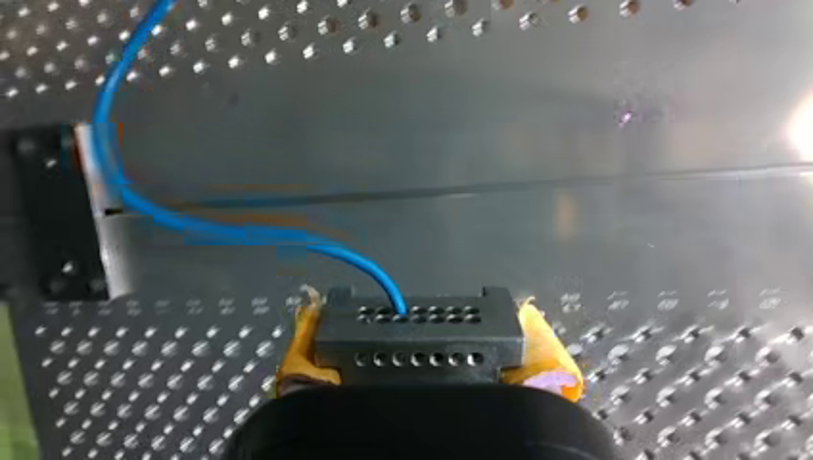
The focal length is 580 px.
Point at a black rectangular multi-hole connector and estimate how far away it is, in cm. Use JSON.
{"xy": [453, 342], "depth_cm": 11.1}
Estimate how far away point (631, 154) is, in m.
0.24
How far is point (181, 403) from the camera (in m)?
0.33
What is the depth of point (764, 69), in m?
0.23
